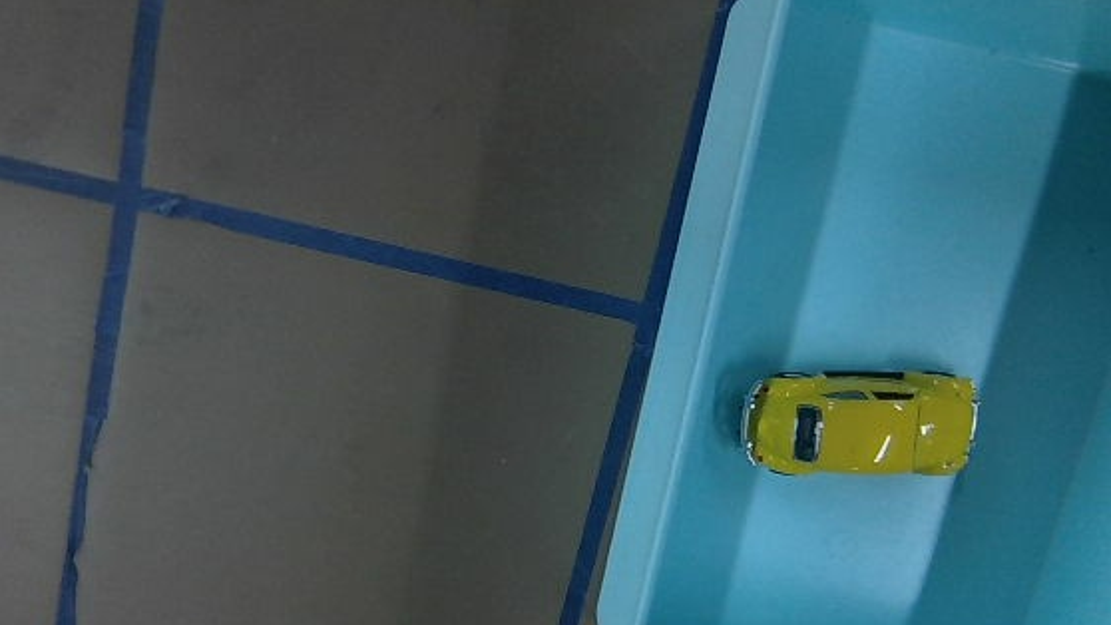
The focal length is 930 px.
The physical length of the car comes to roughly 10.5cm.
